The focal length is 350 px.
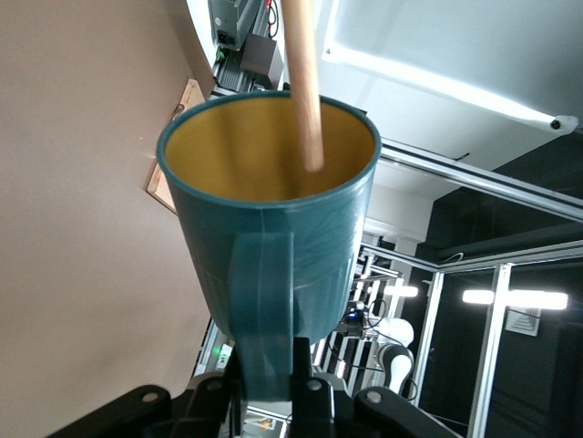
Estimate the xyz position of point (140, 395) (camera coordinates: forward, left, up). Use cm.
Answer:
(10.8, 4.7, -5.3)

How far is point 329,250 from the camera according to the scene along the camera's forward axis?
0.12m

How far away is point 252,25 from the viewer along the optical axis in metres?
0.85

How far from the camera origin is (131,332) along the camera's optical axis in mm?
788

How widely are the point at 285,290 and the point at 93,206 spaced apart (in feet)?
1.57

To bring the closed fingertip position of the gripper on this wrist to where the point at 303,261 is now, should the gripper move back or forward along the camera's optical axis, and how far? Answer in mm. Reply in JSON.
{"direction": "back", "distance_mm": 46}

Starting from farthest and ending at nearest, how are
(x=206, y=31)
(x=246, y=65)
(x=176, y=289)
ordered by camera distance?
(x=176, y=289) > (x=246, y=65) > (x=206, y=31)

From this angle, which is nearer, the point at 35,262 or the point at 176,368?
the point at 35,262

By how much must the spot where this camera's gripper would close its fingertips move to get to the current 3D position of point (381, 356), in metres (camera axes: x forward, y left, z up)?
(1.005, -0.299, -0.380)

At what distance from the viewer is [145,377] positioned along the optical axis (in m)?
1.00

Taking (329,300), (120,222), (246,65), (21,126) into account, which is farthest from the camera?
(246,65)

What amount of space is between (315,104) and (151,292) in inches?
32.05

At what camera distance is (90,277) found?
1.768 ft

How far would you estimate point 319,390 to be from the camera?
0.376 feet

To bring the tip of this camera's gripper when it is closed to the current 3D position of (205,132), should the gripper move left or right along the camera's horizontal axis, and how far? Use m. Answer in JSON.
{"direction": "left", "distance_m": 0.027}

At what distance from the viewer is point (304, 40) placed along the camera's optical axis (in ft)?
0.39

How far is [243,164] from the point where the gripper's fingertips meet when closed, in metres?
0.09

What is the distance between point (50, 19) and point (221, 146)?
0.30 m

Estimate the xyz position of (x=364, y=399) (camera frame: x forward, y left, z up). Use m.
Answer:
(0.108, -0.022, -0.054)

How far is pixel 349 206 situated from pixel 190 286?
4.040 feet

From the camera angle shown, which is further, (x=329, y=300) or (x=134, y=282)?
(x=134, y=282)

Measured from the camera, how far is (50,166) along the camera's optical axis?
1.258 feet

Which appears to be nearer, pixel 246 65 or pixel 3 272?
pixel 3 272

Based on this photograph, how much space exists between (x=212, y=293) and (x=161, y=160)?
0.181 ft

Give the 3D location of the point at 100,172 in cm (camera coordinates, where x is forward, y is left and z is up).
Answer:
(48.2, 26.6, 6.9)

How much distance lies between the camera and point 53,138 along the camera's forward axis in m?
0.38

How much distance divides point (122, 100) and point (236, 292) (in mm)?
483
